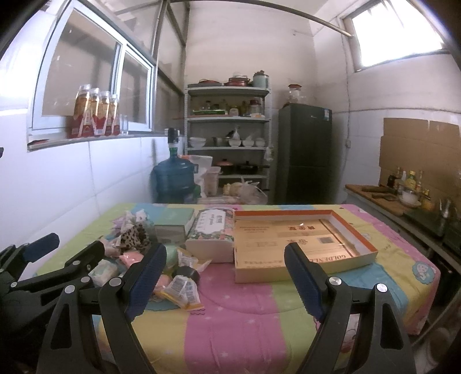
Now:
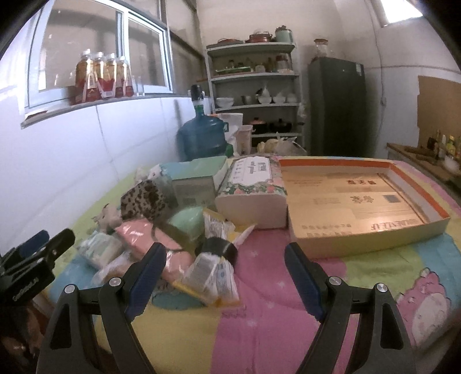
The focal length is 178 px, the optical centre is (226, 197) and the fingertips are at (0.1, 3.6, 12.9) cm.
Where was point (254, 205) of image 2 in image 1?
[210, 247]
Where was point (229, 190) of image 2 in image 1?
[195, 236]
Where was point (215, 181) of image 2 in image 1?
[185, 228]
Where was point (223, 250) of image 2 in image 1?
[191, 274]
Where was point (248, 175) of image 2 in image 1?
[208, 226]
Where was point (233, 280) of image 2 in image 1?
[197, 292]
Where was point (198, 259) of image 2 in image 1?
[175, 278]
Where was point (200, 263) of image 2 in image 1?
[176, 281]
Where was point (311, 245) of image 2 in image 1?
[248, 273]
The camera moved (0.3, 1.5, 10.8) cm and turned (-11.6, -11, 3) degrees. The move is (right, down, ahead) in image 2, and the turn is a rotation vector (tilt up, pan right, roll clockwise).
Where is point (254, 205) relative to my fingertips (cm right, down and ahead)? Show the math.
In image 1: (210, 247)
Lens distortion: small
Without the rotation = (210, 247) rotated by (11.6, 11, -3) degrees = (246, 210)
Disparity in x = 246 − 254 = -8 px, too small to triangulate
Depth ≈ 20.4 cm
Right of the camera = (x − centre x) × depth ÷ focal length = (254 − 226) × 20.4 ÷ 178 = 3.2 cm
Down from the camera = (y − centre y) × depth ÷ focal length = (205 − 197) × 20.4 ÷ 178 = 0.9 cm
From the fingertips = (right, down, depth) − fingertips = (3.2, 0.9, 20.4) − (0.1, 3.6, 12.9) = (3.1, -2.7, 7.5) cm
Between the fingers? no
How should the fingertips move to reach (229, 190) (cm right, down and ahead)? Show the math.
In image 1: (195, 236)
Lens distortion: too large to triangulate
Depth ≈ 21.0 cm
Right of the camera = (x − centre x) × depth ÷ focal length = (229 − 226) × 21.0 ÷ 178 = 0.4 cm
Down from the camera = (y − centre y) × depth ÷ focal length = (190 − 197) × 21.0 ÷ 178 = -0.8 cm
From the fingertips = (right, down, depth) − fingertips = (0.4, -0.8, 21.0) − (0.1, 3.6, 12.9) = (0.3, -4.4, 8.1) cm
Between the fingers? no
